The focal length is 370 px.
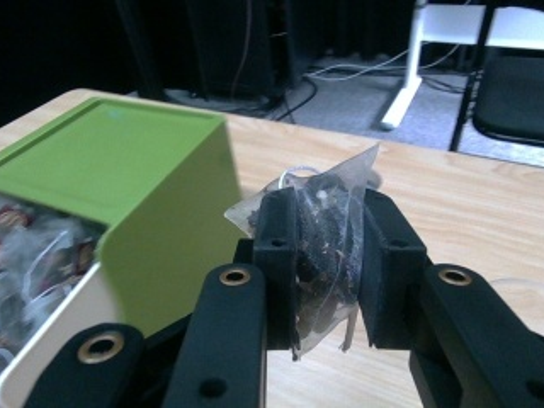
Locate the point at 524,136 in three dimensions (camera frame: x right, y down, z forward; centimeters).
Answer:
(52.4, -13.9, 74.1)

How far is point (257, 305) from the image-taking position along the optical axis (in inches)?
2.49

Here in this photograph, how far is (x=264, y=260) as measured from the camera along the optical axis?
3.00 inches

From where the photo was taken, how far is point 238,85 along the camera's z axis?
5.360 feet

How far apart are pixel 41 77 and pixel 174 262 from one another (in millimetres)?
1252

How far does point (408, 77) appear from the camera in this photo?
5.567 ft

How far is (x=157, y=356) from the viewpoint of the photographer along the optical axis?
2.54 inches

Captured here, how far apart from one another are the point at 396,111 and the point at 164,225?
1.540 meters

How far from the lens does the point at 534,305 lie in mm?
270

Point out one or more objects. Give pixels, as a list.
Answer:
- tin (36, 361)

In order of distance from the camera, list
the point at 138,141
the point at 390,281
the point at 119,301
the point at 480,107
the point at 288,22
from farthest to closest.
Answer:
the point at 288,22 > the point at 480,107 > the point at 138,141 > the point at 119,301 > the point at 390,281

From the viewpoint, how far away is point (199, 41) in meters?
1.453

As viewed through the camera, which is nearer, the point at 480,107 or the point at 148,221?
the point at 148,221

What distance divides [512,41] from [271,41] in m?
0.974

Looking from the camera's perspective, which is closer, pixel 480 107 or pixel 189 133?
pixel 189 133

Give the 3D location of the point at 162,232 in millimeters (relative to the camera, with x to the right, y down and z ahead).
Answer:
(-68, 17, 231)

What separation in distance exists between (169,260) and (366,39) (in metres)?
2.077

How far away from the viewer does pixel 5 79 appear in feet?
3.626
